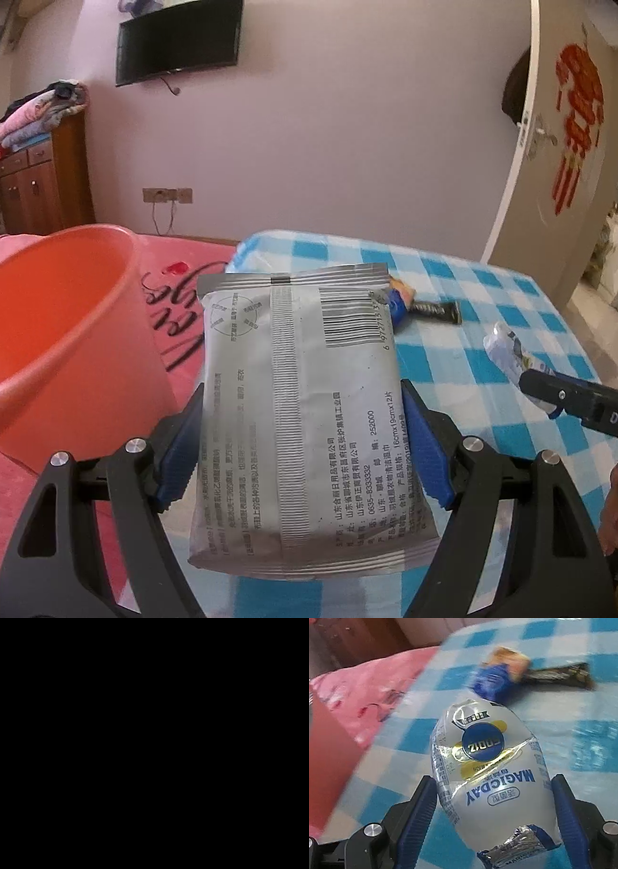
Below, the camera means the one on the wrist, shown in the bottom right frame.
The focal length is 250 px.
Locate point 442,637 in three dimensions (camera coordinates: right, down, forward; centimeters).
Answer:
(-18.4, -86.0, 190.4)

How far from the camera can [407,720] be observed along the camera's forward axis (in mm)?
367

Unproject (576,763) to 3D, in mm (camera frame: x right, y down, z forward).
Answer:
(96, 19, 199)

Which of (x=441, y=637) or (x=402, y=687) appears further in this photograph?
(x=441, y=637)

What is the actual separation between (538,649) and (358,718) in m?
0.583

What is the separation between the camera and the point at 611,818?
15.7 centimetres

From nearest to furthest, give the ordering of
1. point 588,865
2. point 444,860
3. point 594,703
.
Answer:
point 588,865 → point 444,860 → point 594,703

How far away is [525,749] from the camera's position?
119mm

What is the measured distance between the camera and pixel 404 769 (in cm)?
30.3

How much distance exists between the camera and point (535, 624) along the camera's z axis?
0.374 meters

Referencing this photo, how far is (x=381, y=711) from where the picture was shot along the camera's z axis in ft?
2.198

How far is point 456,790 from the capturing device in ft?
0.385

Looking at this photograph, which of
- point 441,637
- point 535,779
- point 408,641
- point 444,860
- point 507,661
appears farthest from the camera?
point 408,641

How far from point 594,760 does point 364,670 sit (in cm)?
99.3

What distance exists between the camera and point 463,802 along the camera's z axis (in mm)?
114

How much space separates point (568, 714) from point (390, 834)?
0.691 feet

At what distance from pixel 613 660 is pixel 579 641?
70mm

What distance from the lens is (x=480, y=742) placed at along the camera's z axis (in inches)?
4.97

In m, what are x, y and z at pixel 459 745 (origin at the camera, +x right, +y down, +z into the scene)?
(-0.002, 0.001, 0.129)

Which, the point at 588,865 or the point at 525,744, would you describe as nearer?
the point at 588,865

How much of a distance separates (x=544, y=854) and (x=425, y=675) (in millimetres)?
355

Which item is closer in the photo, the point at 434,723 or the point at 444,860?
the point at 444,860

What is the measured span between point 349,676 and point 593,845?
3.811 feet
